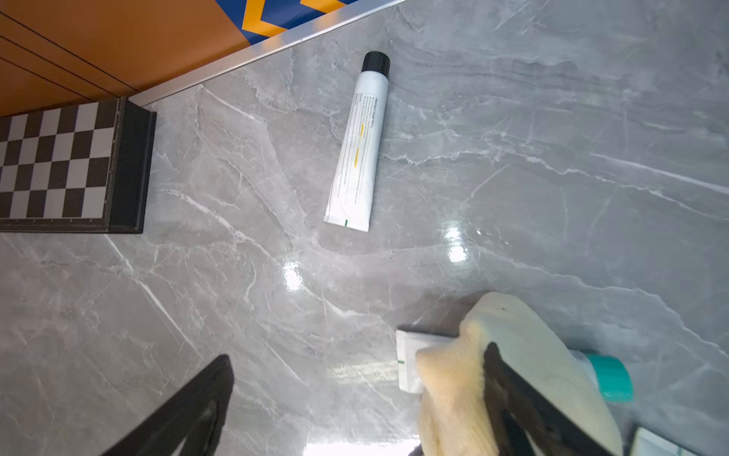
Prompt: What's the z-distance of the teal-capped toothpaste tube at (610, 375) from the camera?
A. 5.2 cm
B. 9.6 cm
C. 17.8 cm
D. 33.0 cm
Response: C.

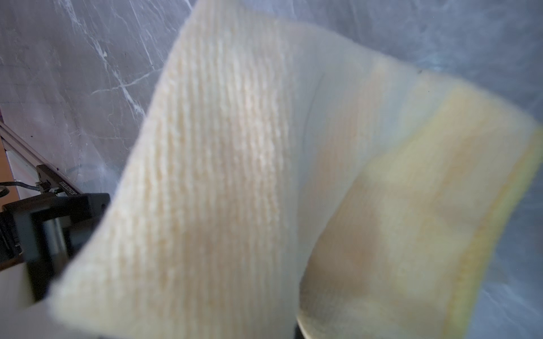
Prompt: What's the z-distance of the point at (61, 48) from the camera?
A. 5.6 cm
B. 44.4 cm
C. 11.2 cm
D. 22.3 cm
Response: D.

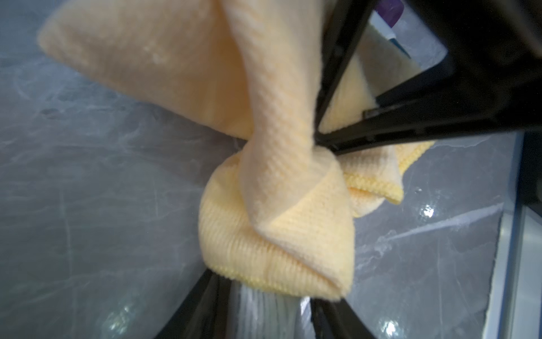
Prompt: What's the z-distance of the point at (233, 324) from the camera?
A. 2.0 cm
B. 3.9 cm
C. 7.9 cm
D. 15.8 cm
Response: C.

